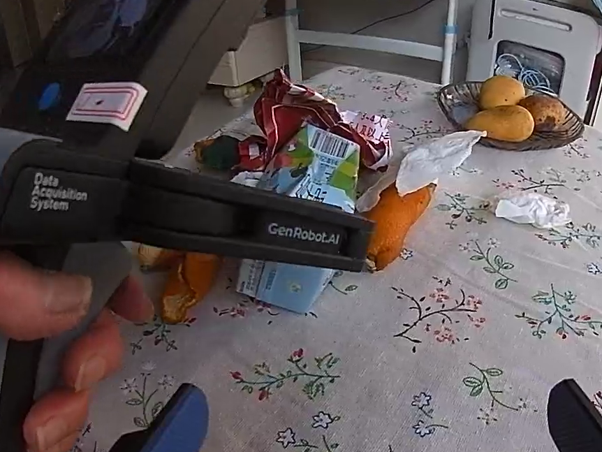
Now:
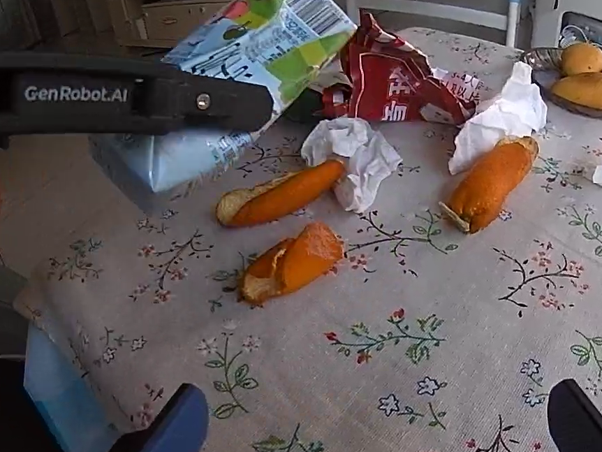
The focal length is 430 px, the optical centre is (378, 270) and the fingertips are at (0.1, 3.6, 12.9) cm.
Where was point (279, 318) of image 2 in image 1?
[191, 359]
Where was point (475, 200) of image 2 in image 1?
[378, 240]
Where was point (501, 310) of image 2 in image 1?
[395, 346]
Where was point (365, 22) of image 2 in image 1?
[277, 74]
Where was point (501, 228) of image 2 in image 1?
[401, 266]
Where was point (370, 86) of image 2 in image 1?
[283, 137]
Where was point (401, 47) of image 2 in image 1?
[311, 97]
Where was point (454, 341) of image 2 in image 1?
[349, 378]
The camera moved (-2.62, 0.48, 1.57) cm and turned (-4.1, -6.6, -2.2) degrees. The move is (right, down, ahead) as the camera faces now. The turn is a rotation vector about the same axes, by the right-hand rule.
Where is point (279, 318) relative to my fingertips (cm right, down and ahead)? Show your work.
Same point in image 1: (191, 359)
Lens distortion: too large to triangulate
Estimated depth: about 19.7 cm
Right of the camera: about -4.7 cm
Down from the camera: about 2.3 cm
From the fingertips = (right, down, depth) - fingertips = (-4.7, 2.3, 19.7) - (0.1, 3.6, 12.9) = (-4.8, -1.3, 6.8) cm
If I closed now, would that point be between the fingertips? no
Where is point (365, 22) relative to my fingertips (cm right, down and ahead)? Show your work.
Same point in image 1: (277, 74)
Lens distortion: too large to triangulate
Estimated depth: about 21.0 cm
Right of the camera: about -0.7 cm
Down from the camera: about -13.8 cm
From the fingertips = (right, down, depth) - fingertips = (-0.7, -13.8, 21.0) - (0.1, 3.6, 12.9) = (-0.8, -17.4, 8.1) cm
If I closed now, would that point be between the fingertips? no
